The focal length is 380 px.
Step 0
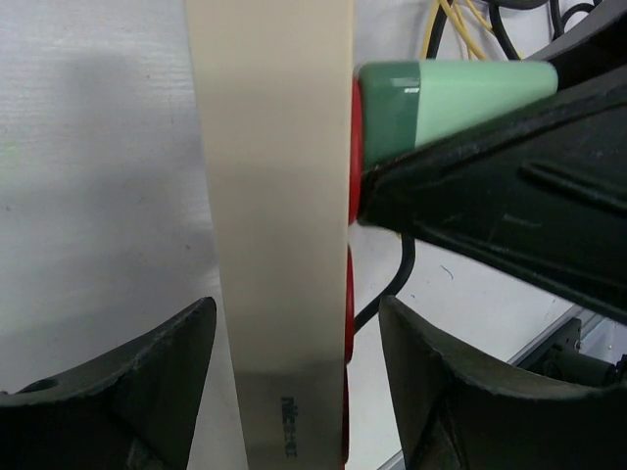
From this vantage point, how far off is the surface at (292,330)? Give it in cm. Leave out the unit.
8.5
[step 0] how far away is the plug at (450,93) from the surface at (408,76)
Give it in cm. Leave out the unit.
1.0
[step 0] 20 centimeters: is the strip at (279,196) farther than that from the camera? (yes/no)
No
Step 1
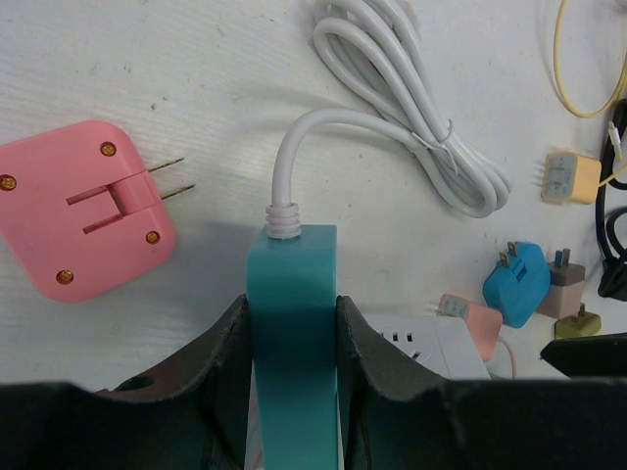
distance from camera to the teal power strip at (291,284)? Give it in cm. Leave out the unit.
12.9
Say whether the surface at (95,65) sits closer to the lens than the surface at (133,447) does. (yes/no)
No
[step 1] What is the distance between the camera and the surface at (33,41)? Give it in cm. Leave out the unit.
14.7
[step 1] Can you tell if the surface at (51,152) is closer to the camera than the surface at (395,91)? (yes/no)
Yes
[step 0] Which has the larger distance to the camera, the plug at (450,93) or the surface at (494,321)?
surface at (494,321)
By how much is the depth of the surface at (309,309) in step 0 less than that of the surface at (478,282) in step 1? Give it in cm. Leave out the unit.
22.5
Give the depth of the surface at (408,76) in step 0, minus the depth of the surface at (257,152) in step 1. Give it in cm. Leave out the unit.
-11.6
